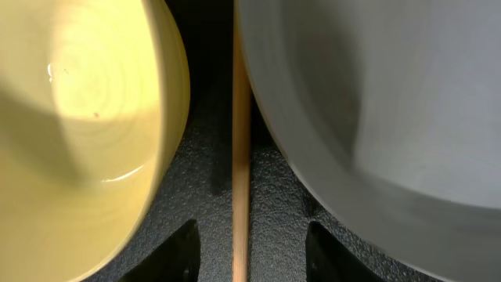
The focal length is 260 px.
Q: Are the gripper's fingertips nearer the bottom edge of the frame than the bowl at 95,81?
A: Yes.
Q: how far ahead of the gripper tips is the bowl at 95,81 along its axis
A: The bowl at 95,81: 3.1 cm.
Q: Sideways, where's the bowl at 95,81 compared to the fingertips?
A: 6.2 cm left to line up with the bowl at 95,81.
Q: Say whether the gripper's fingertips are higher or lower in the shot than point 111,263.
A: In the shot, the gripper's fingertips appear higher than point 111,263.
